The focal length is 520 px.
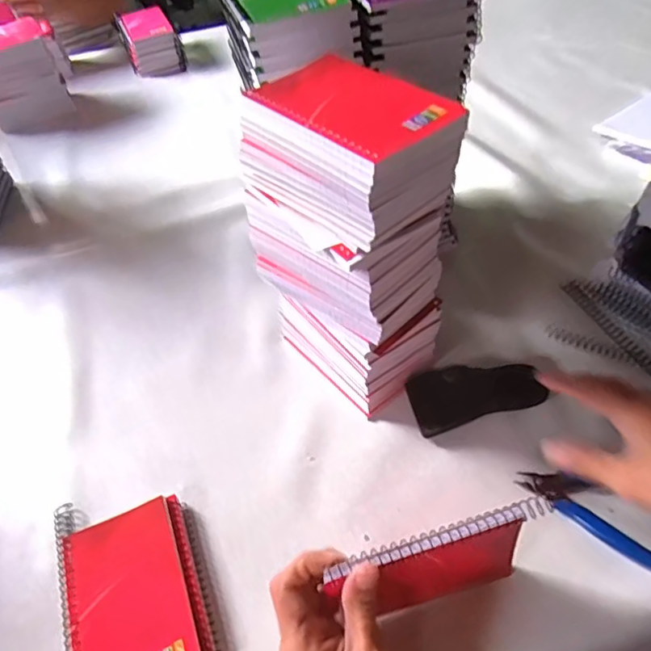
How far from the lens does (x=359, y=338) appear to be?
1.337ft

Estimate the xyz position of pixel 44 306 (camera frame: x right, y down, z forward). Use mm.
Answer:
(-331, -22, 618)

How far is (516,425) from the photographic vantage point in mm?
464

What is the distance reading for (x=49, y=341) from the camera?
23.05 inches

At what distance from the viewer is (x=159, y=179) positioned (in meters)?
0.758

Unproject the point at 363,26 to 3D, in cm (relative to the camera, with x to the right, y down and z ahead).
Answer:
(3.0, -23.3, 40.8)

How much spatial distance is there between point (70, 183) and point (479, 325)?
617 millimetres

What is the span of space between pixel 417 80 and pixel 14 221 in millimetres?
585

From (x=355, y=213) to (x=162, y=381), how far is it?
1.004 ft

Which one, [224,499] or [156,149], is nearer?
[224,499]

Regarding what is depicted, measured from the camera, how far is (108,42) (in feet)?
3.744

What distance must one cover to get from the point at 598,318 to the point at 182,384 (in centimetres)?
41.7

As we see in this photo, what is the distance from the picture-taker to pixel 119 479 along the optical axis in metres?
0.460

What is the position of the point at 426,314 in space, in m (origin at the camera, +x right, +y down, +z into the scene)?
(0.084, -0.009, 0.433)

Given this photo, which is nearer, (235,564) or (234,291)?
(235,564)

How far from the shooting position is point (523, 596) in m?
0.373

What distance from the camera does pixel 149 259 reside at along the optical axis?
648mm

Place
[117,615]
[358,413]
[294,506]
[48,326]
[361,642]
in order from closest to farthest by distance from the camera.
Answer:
[361,642] < [117,615] < [294,506] < [358,413] < [48,326]

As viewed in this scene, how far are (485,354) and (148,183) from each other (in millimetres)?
531

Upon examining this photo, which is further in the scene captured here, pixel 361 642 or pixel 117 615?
pixel 117 615

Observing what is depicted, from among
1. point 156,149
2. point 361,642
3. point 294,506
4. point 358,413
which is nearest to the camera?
point 361,642

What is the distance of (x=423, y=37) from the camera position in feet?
1.394

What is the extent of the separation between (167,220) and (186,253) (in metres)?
0.080
